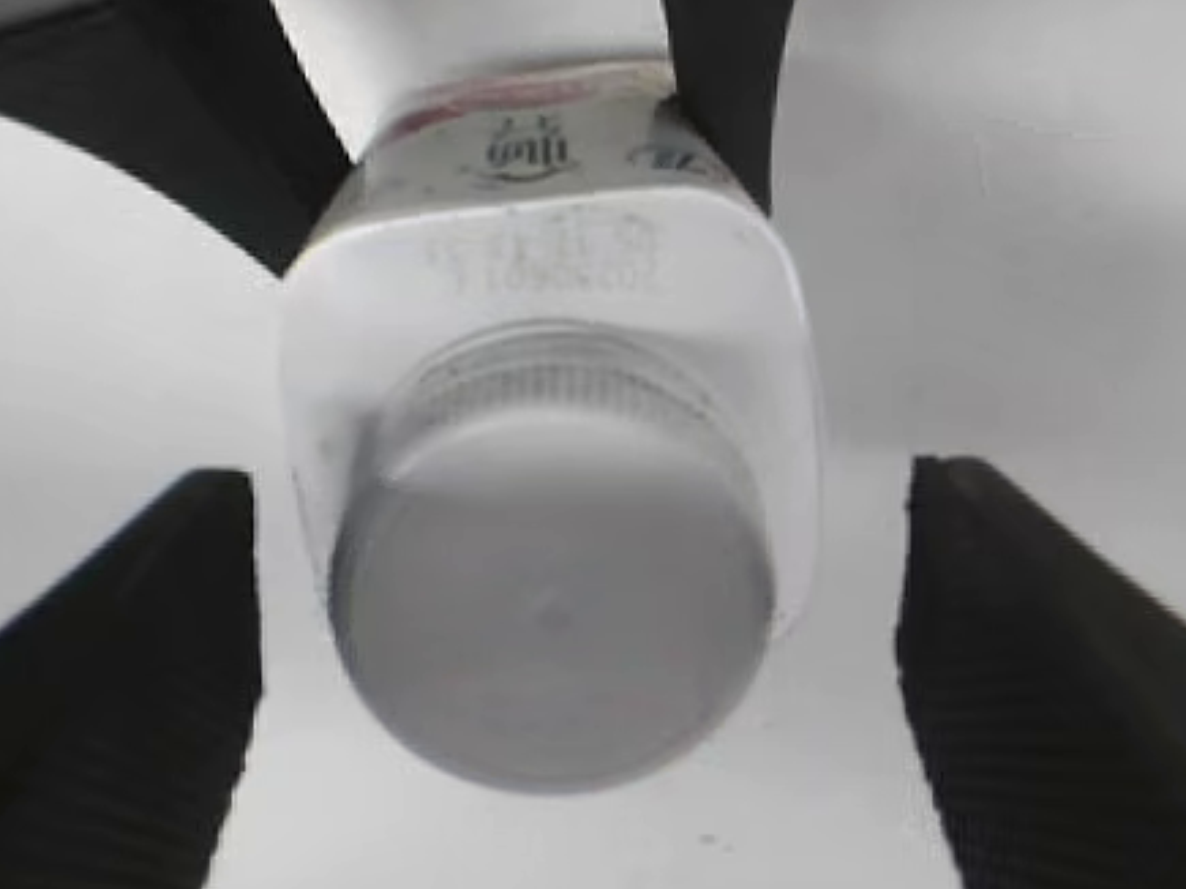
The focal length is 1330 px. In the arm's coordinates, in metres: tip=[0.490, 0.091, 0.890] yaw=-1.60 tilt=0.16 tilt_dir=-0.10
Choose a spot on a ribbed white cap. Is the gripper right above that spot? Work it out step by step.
Ribbed white cap: at (546, 623)
Spot straight below the gripper: (587, 566)
Gap right in the picture ≈ -0.003 m
Gap up in the picture ≈ -0.001 m
Picture right, in the arm's axes = (cos(yaw), sin(yaw)) = (cos(-1.60), sin(-1.60)) = (-0.029, -1.000)
Picture up, in the arm's axes = (-sin(yaw), cos(yaw)) = (1.000, -0.029)
Move = gap right · picture right + gap up · picture up = -0.003 · (-0.029, -1.000) + (-0.001) · (1.000, -0.029) = (-0.001, 0.003) m
Goal = tip + move = (0.490, 0.091) + (-0.001, 0.003) = (0.489, 0.094) m
Distance to move = √((-0.001)² + 0.003²) = 0.003 m
Lined up (within 0.02 m)? 0.003 < 0.02, so yes
